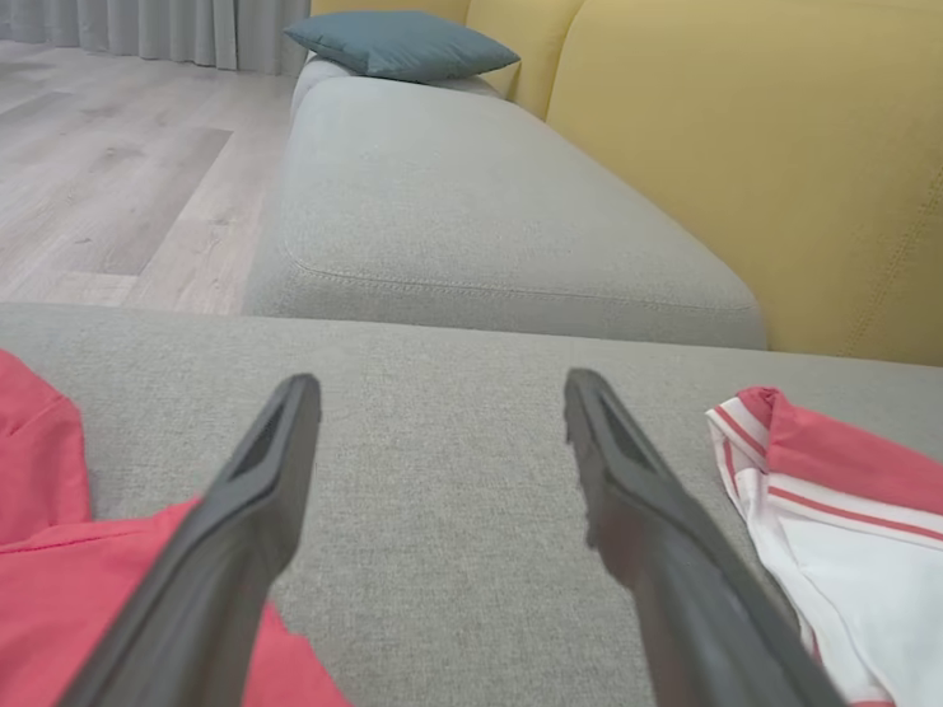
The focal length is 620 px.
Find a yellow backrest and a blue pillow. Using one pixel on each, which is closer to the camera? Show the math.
Yellow backrest: at (904, 140), depth: about 58.2 cm
Blue pillow: at (390, 45), depth: about 153.5 cm
Compare the depths: 58.2 < 153.5
Closer to the camera: yellow backrest
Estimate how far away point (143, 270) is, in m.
1.21
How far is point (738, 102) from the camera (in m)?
0.82
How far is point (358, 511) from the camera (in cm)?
26.2
